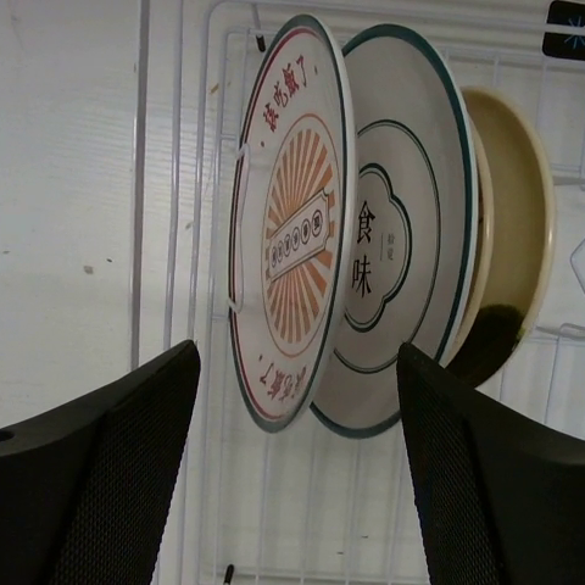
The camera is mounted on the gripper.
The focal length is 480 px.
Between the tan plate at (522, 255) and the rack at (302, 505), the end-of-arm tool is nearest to the tan plate.
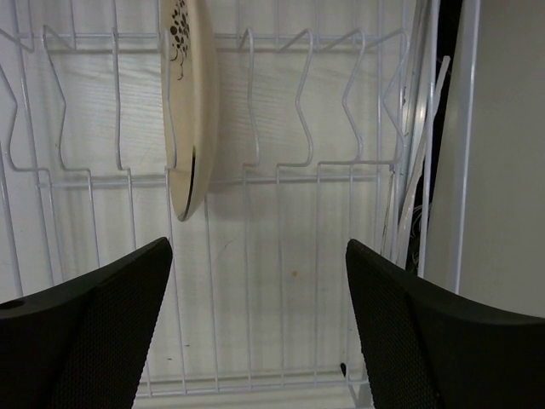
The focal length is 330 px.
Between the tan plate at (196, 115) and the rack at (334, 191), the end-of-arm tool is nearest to the tan plate.
